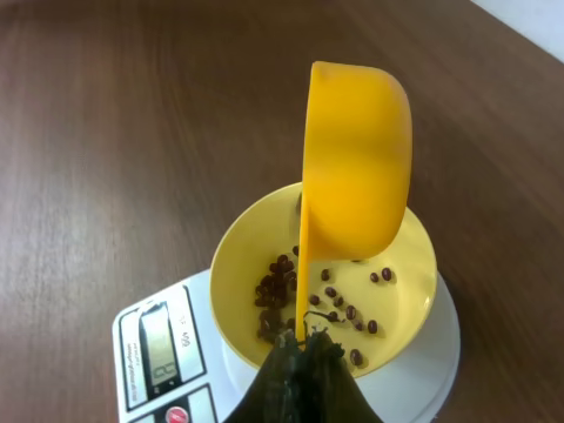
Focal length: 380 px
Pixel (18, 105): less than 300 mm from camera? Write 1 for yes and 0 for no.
0

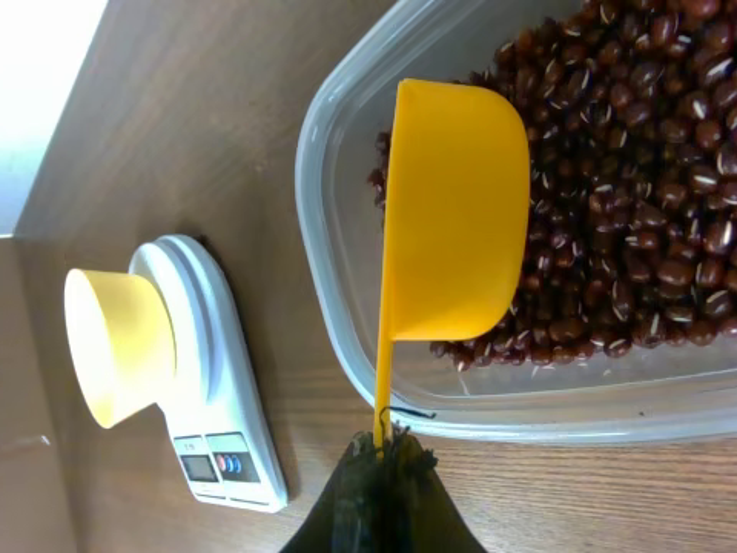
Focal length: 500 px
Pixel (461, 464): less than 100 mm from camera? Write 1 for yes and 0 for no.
0

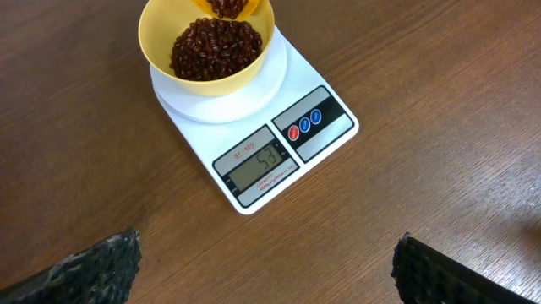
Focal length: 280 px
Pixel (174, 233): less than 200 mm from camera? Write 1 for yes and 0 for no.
0

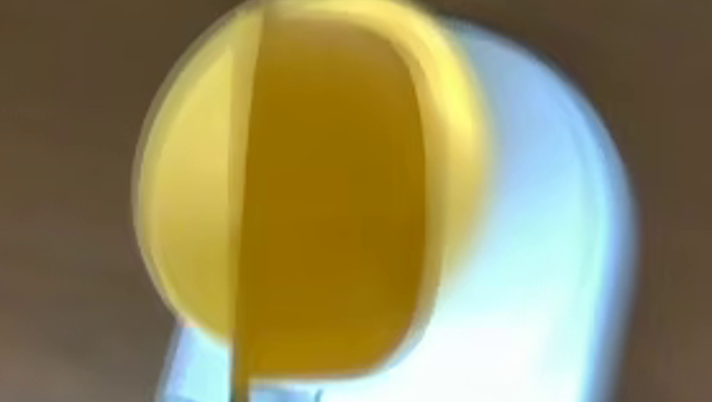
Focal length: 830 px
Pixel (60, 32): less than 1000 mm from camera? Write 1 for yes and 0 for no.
1

